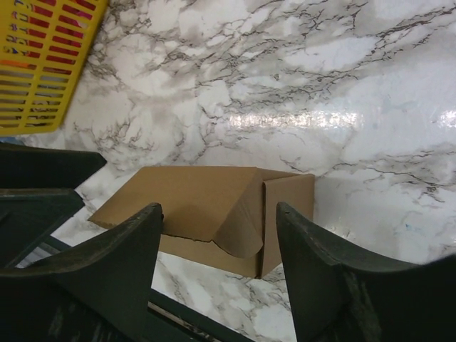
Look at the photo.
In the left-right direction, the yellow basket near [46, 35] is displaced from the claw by 23.3 centimeters left.
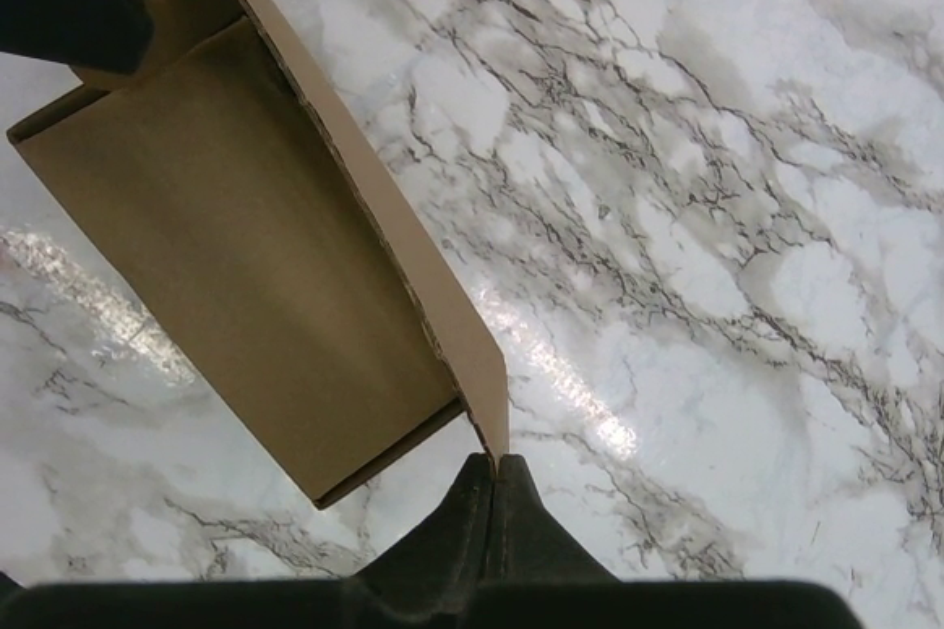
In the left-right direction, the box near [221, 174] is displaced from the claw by 6.3 centimeters left.
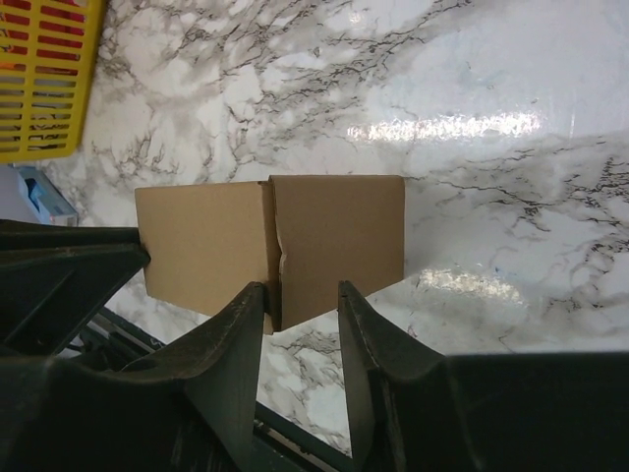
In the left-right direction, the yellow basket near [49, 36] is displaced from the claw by 26.4 centimeters left.
